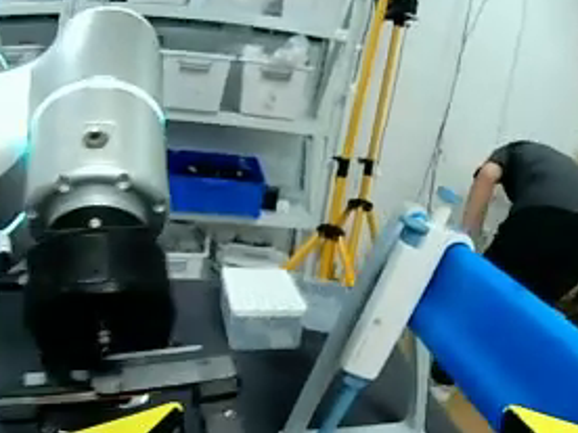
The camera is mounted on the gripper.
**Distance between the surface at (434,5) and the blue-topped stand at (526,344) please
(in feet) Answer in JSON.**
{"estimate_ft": 8.4}

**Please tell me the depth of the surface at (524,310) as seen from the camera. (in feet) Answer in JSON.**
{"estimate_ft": 0.7}

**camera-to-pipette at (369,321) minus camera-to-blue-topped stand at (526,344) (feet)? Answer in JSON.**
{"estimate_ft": 0.3}

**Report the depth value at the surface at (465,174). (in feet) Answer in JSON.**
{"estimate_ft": 8.7}

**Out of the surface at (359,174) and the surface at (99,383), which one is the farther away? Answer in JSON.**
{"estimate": "surface at (359,174)"}

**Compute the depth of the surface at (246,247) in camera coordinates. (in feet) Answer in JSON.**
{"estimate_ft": 7.1}

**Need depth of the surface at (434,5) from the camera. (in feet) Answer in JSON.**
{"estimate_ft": 7.5}

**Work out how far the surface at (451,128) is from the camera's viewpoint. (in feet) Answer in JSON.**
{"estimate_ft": 8.3}

